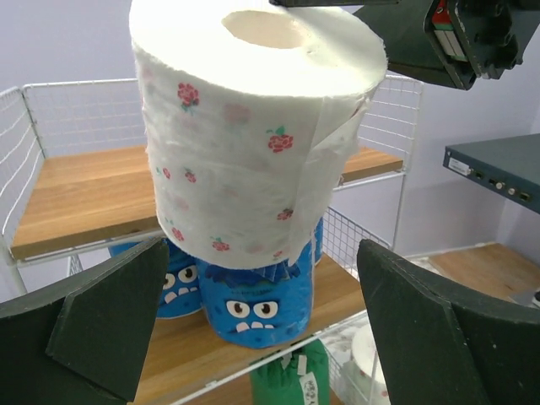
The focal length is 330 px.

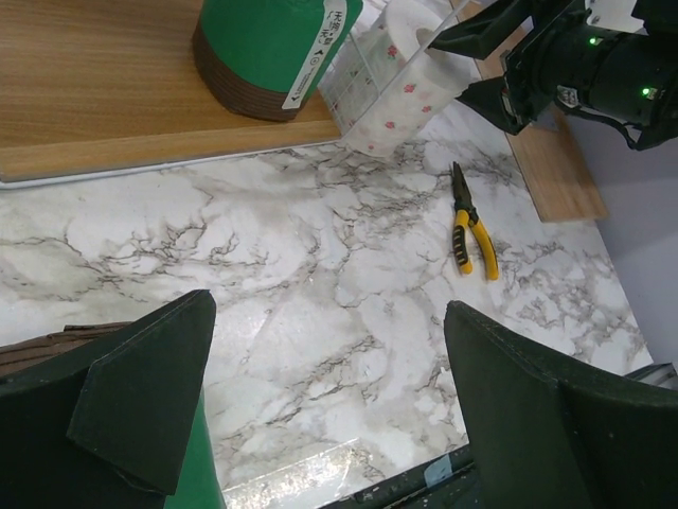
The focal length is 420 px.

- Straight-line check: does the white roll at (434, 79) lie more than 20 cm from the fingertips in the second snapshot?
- Yep.
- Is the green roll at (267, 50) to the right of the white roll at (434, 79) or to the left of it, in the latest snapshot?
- Left.
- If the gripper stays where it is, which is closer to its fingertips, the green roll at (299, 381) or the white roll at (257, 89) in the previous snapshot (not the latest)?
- The white roll.
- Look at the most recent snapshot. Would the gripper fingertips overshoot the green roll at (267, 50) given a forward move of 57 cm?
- Yep.
